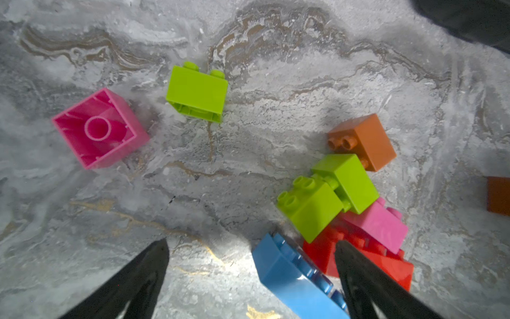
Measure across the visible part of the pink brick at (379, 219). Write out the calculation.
Real size ≈ 2.2 cm
Edges: (369, 235), (388, 207)
Size in pixels = √((388 − 369)² + (235 − 207)²) = 34 px
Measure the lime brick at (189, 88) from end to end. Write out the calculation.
Real size ≈ 3.2 cm
Edges: (169, 84), (225, 97)
Size in pixels = √((225 − 169)² + (97 − 84)²) = 57 px
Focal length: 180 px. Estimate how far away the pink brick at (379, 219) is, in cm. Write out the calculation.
Distance from the camera = focal length × real size / size in pixels = 180 × 2.2 / 34 = 11.6 cm
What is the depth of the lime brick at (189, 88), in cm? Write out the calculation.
Distance from the camera = focal length × real size / size in pixels = 180 × 3.2 / 57 = 10.1 cm
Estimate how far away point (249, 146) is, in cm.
13.7
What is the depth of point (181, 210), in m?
0.13
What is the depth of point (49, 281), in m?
0.11
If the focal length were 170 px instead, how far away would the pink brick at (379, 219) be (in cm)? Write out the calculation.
Distance from the camera = focal length × real size / size in pixels = 170 × 2.2 / 34 = 11.0 cm
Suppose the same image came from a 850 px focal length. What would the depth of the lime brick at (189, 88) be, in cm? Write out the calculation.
Distance from the camera = focal length × real size / size in pixels = 850 × 3.2 / 57 = 47.7 cm
